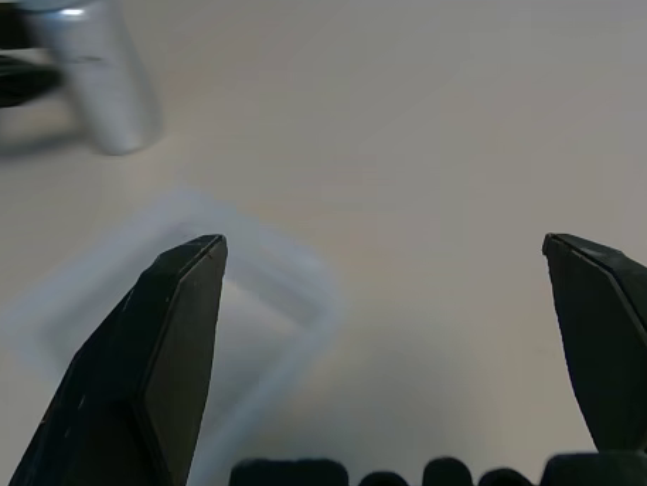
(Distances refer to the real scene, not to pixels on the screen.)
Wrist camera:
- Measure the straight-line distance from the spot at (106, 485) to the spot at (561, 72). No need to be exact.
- About 39 centimeters
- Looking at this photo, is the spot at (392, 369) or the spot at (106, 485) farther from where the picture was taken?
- The spot at (392, 369)
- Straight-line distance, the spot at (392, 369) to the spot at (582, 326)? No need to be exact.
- About 14 centimeters
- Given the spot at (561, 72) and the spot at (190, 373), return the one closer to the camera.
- The spot at (190, 373)
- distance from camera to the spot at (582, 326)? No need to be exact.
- About 10 centimeters
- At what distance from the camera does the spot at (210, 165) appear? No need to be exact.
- About 36 centimeters
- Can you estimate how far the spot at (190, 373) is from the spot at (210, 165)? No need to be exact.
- About 28 centimeters
